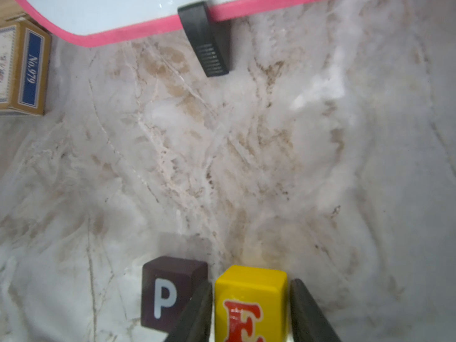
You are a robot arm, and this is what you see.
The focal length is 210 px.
Laterally, the block at (172, 276) lies away from the gripper tips by 4.0 centimetres left.
To be level with the block at (172, 276), the gripper must still advance 0.8 centimetres.
